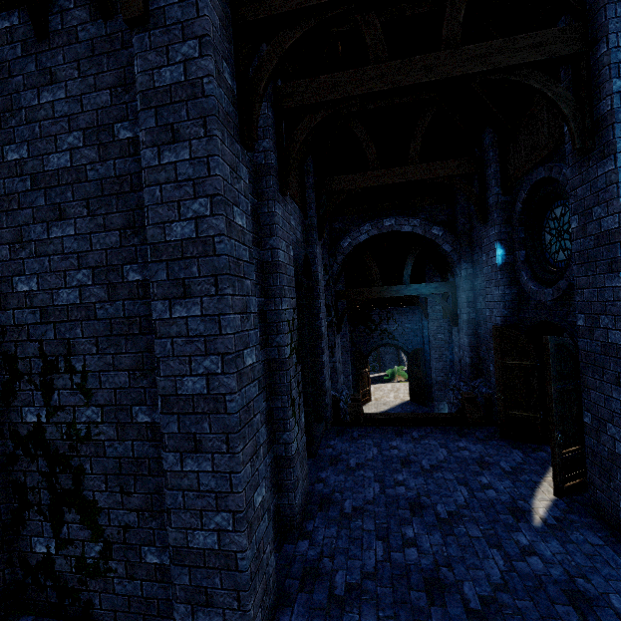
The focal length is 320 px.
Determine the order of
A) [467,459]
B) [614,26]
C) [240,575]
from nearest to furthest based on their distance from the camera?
1. [240,575]
2. [614,26]
3. [467,459]

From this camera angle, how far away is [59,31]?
3.57 m

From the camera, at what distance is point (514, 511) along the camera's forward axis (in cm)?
503

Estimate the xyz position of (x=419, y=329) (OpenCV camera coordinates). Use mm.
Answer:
(6870, 1193, 20202)

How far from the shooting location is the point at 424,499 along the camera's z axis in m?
5.47

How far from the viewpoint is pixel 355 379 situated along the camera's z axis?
68.9ft

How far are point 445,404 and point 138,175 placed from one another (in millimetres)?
17384

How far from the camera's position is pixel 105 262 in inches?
139

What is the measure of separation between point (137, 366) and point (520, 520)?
19.1 ft

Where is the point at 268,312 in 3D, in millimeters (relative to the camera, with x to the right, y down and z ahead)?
(-639, 30, 4883)

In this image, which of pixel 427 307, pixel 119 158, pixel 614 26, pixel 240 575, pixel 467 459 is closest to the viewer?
pixel 240 575

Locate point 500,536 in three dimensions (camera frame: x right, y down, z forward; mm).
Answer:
(2683, 3186, 4537)

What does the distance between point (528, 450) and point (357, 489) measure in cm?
401

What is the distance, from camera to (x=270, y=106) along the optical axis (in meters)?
4.91

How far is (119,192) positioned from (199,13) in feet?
6.25

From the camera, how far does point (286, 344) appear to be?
16.2ft

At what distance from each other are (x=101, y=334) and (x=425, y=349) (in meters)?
18.8

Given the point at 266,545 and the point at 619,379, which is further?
the point at 619,379

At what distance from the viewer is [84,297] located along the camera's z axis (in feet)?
11.8

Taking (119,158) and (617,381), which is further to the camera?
(617,381)

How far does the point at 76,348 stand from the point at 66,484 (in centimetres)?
160

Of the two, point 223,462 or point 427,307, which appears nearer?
point 223,462

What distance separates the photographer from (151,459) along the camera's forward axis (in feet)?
11.4
